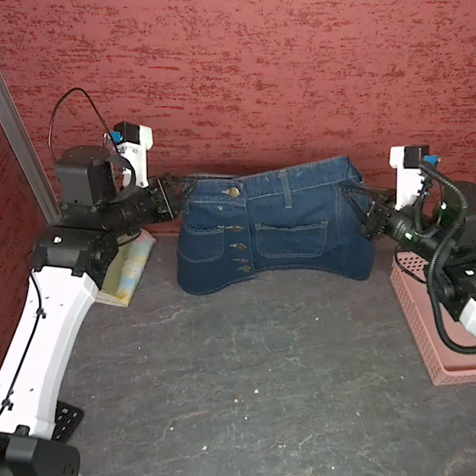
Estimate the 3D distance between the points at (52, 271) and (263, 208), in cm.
35.8
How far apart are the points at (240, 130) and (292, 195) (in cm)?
36.8
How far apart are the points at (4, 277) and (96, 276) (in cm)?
60.1
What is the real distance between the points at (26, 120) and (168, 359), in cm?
64.1
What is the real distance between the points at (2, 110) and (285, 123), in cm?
62.4
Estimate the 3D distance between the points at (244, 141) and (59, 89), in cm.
41.9
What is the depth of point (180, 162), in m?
1.09
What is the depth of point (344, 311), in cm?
108.3
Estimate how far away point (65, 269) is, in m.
0.49
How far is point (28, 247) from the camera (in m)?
1.09
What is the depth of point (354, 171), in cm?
70.8
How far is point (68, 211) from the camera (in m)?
0.54
